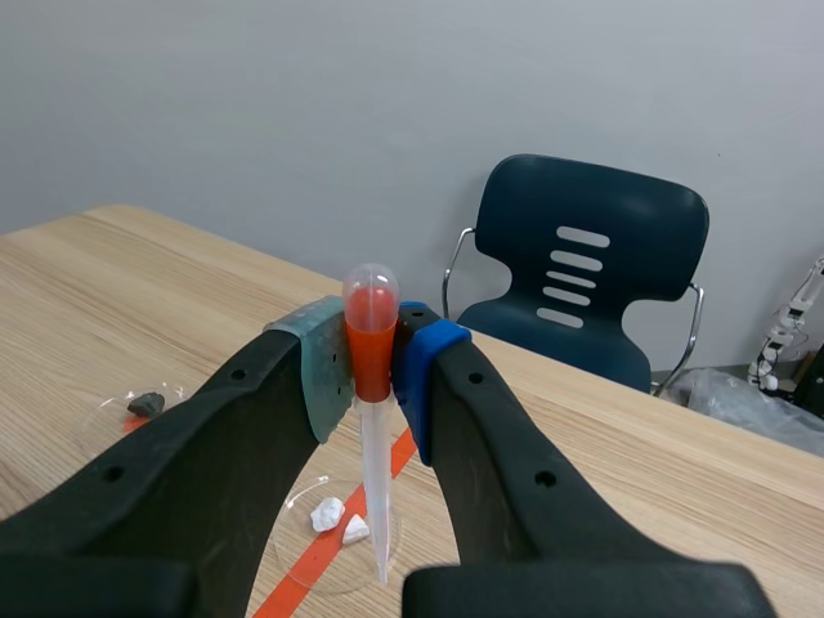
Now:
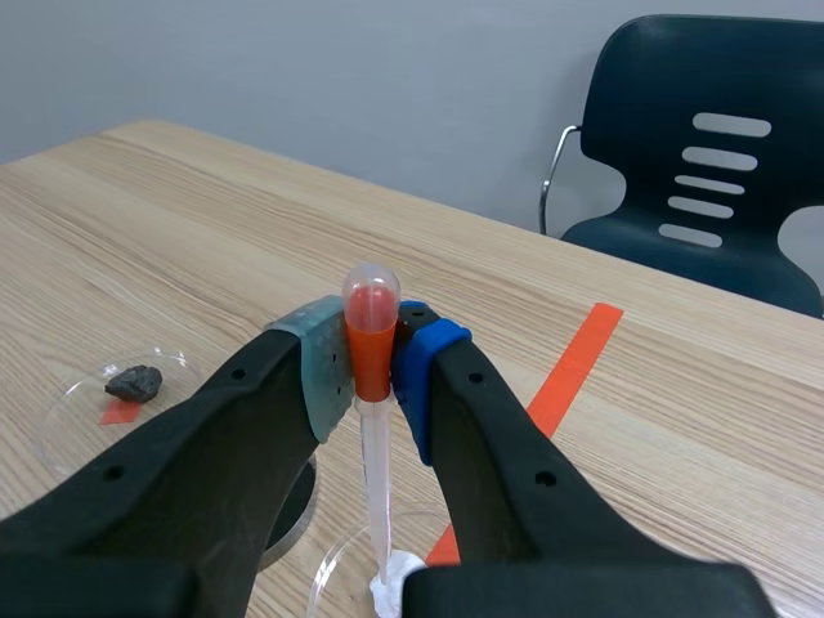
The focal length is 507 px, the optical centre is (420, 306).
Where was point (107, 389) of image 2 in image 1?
[129, 407]
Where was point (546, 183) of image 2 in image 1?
[447, 271]
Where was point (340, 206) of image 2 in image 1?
[288, 287]
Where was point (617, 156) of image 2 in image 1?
[503, 253]
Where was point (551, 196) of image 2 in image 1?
[451, 281]
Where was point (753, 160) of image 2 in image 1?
[600, 263]
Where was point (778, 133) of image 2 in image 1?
[615, 245]
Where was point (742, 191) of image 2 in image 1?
[594, 285]
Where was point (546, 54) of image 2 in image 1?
[450, 173]
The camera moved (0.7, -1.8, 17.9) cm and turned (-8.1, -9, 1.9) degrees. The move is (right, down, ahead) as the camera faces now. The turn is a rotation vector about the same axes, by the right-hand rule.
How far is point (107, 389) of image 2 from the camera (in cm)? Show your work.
Same point in image 1: (129, 407)
Lens distortion: small
Corrected for the turn = (129, 407) rotated by (8.1, 9, -1.9) degrees = (233, 337)
Parallax in x = 233 - 107 = 126 px
Pixels from centre = 233 - 420 = -187 px
Depth = (focal length · move right - pixels from centre · move ahead) / parallax = (507 · 0.7 - (-187) · 17.9) / 126 = (354.9 - (-3347.3)) / 126 = 3702.2 / 126 = 29.4 cm
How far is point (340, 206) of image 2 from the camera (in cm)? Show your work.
Same point in image 1: (288, 287)
Lens distortion: small
Corrected for the turn = (288, 287) rotated by (8.1, 9, -1.9) degrees = (367, 219)
Parallax in x = 367 - 340 = 27 px
Pixels from centre = 367 - 420 = -53 px
Depth = (focal length · move right - pixels from centre · move ahead) / parallax = (507 · 0.7 - (-53) · 17.9) / 27 = (354.9 - (-948.7)) / 27 = 1303.6 / 27 = 48.3 cm
